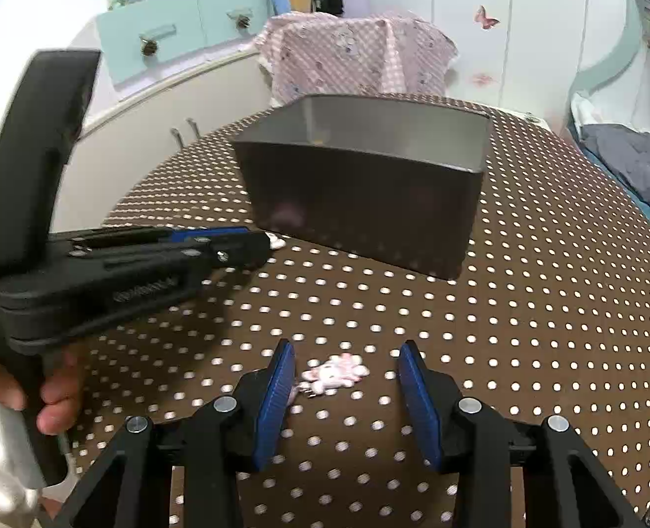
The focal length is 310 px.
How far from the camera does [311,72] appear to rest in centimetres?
93.0

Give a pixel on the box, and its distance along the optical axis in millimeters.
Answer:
(371, 217), 153 millimeters

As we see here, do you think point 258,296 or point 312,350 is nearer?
point 312,350

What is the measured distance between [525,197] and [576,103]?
4.806 ft

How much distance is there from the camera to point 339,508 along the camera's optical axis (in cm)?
8.7

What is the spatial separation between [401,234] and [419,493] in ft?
0.392

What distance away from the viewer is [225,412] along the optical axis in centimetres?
7.3

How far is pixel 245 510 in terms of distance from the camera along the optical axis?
0.289 ft

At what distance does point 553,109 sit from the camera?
109.7 cm

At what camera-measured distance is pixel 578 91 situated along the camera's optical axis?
928 mm

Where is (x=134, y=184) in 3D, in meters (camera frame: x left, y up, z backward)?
(0.495, 0.208, -0.663)

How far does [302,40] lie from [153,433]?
3.730 ft

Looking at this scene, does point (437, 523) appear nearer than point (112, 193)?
Yes

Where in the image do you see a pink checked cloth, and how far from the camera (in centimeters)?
(356,59), 82.4 centimeters

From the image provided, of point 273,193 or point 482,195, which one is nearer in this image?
point 273,193

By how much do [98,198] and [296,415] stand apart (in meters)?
0.742

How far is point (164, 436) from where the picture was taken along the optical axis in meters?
0.067

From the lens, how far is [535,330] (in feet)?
0.414

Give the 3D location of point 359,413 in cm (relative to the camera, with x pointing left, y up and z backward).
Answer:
(-1.4, -6.2, -11.5)
